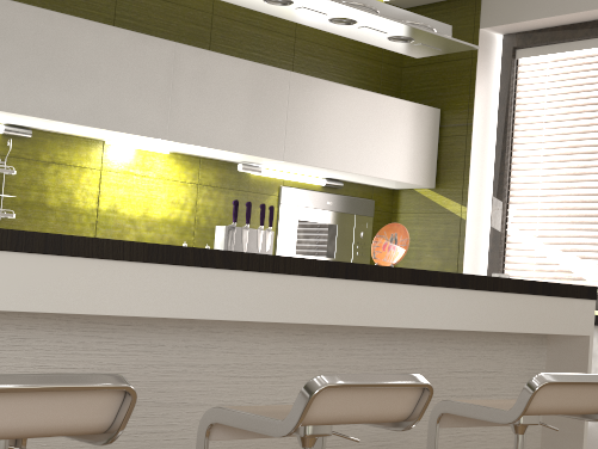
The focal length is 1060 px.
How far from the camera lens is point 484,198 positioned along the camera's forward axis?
18.4 ft

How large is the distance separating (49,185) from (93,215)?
0.24 metres

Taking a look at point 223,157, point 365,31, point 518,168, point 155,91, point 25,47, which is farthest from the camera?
point 518,168

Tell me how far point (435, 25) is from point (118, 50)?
136cm

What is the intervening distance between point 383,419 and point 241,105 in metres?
2.53

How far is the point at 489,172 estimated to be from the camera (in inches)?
222

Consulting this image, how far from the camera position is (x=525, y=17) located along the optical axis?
5349 mm

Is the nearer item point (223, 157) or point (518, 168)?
point (223, 157)

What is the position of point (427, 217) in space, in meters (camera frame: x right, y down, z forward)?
(0.70, -0.04, 5.73)

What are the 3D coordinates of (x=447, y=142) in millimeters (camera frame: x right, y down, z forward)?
(799, -441, 5677)

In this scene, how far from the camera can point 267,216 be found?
17.7ft

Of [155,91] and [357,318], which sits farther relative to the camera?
[155,91]

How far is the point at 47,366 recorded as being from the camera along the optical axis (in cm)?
286

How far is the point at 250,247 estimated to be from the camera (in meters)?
5.13

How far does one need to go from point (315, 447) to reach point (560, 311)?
147cm

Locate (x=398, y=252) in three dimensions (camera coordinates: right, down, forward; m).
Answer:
(0.38, 0.11, 4.06)

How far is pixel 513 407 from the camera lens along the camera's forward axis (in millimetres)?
2942

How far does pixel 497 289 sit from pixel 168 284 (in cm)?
137

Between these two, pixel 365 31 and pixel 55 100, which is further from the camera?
pixel 55 100

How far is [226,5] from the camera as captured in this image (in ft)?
17.1

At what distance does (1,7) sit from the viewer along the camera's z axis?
4.13m

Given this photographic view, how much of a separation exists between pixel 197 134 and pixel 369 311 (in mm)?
1664

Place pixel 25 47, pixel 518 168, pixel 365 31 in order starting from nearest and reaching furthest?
1. pixel 365 31
2. pixel 25 47
3. pixel 518 168
